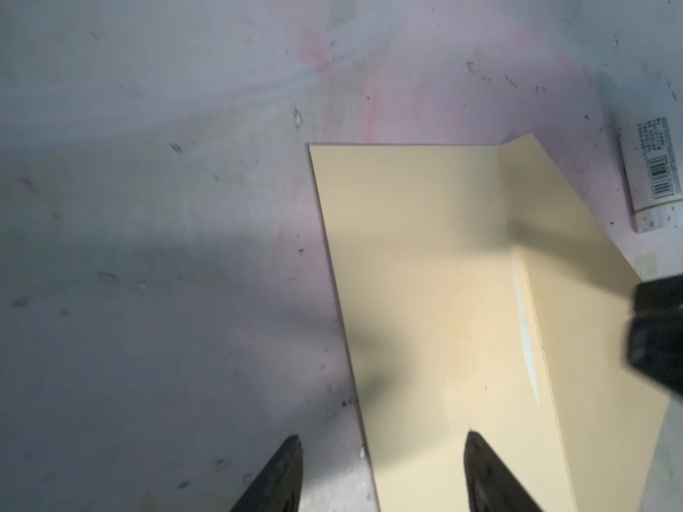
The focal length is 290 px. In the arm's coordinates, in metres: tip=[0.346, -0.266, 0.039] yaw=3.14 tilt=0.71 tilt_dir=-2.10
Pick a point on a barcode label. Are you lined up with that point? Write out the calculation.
Barcode label: pixel (661, 182)
Where the gripper would land if lowered straight down: (351, 419)
Error right in the picture ≈ 0.206 m
Error up in the picture ≈ 0.122 m
Picture right, in the arm's axes = (cos(yaw), sin(yaw)) = (cos(3.14), sin(3.14)) = (-1.000, 0.002)
Picture up, in the arm's axes = (-sin(yaw), cos(yaw)) = (-0.002, -1.000)
Move = error right × picture right + error up × picture up = 0.206 × (-1.000, 0.002) + 0.122 × (-0.002, -1.000) = (-0.206, -0.122) m
New position = tip + move = (0.346, -0.266) + (-0.206, -0.122) = (0.140, -0.388) m
Length of the move = √((-0.206)² + (-0.122)²) = 0.239 m
Lined up (within 0.02 m)? 0.239 ≥ 0.02, so no
